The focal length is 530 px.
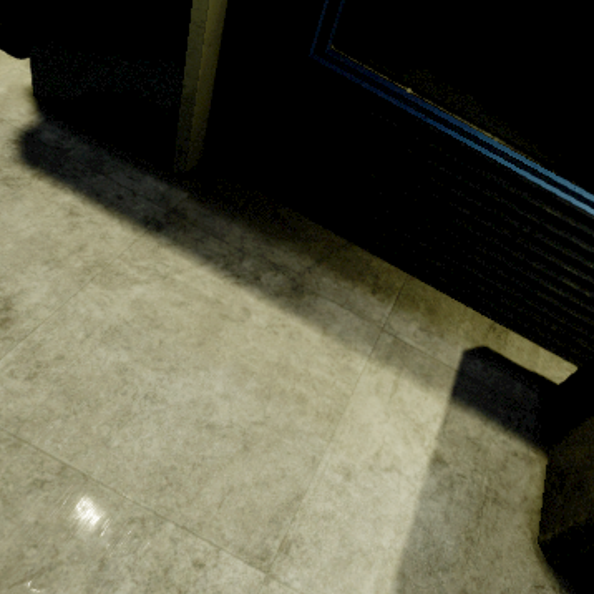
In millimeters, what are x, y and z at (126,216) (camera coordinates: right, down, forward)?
(-837, -424, 2882)

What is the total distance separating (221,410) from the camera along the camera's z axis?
7.86 ft

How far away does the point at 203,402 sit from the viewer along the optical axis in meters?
2.40

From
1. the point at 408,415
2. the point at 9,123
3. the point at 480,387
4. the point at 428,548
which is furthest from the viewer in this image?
the point at 9,123

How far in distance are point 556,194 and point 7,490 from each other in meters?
2.48

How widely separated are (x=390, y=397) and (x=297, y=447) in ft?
1.73

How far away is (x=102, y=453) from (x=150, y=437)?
0.55 ft

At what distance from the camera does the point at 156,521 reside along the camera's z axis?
211 cm

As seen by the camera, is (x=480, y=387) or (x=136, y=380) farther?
(x=480, y=387)

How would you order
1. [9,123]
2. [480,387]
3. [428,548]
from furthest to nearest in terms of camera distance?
[9,123]
[480,387]
[428,548]

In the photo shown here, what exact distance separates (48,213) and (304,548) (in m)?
1.93

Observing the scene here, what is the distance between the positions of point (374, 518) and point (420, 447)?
0.40 meters

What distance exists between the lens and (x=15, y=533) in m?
2.02

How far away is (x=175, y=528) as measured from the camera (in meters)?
2.11

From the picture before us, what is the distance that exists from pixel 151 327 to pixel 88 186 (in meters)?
0.91

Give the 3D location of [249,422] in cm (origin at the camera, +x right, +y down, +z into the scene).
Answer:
(-18, 52, 239)

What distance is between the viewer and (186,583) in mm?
2019

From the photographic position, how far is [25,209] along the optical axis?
2766mm

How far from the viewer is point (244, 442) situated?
7.67 ft

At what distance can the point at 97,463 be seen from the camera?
2.18 m

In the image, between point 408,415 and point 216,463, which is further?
point 408,415

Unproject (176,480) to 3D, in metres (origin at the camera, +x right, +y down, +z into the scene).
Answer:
(-0.43, 0.68, 2.20)
